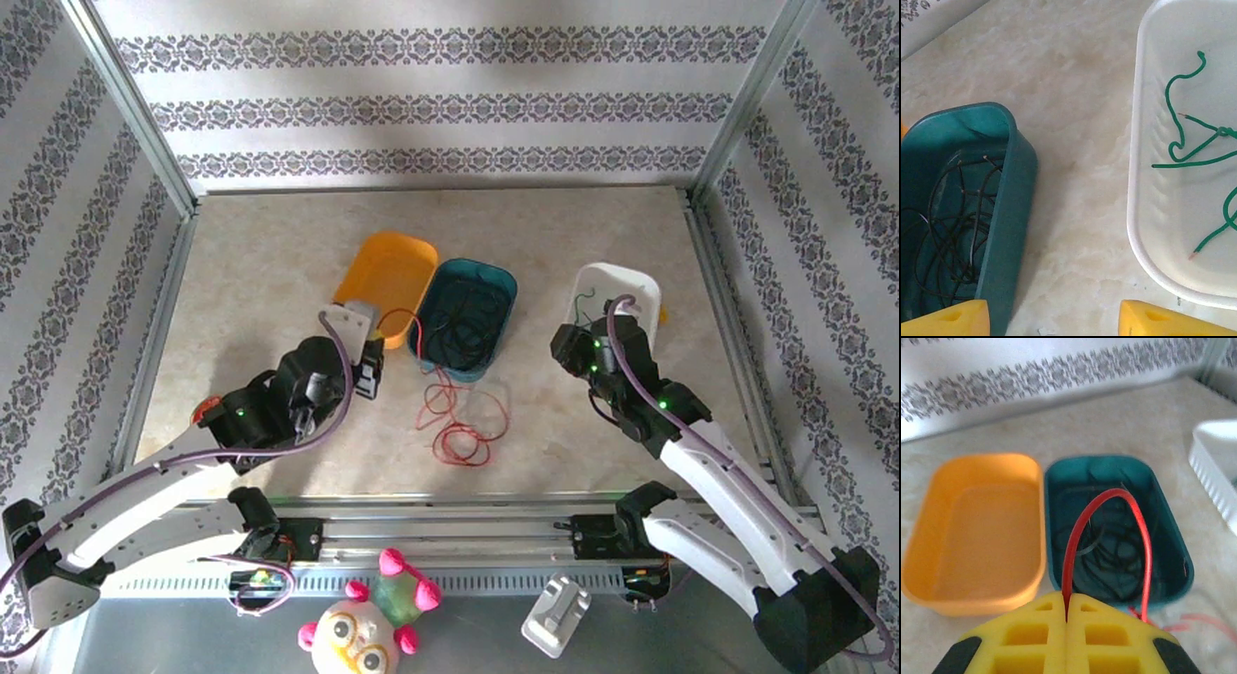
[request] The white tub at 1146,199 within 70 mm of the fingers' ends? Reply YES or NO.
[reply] NO.
